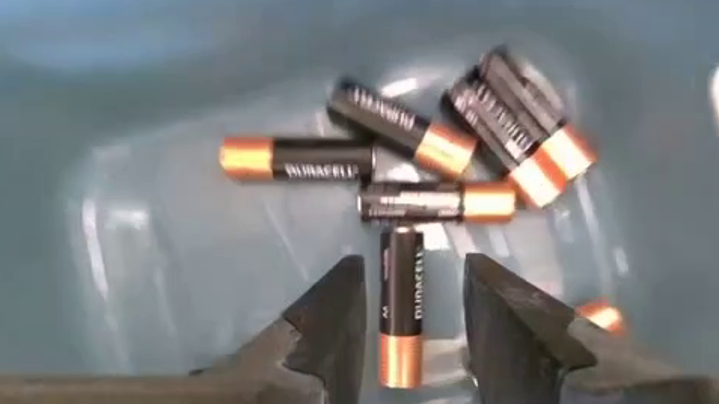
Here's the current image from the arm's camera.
The approach depth from the fingertips to the copper-ended dark battery seen at (400, 303) is about 1.2 inches.
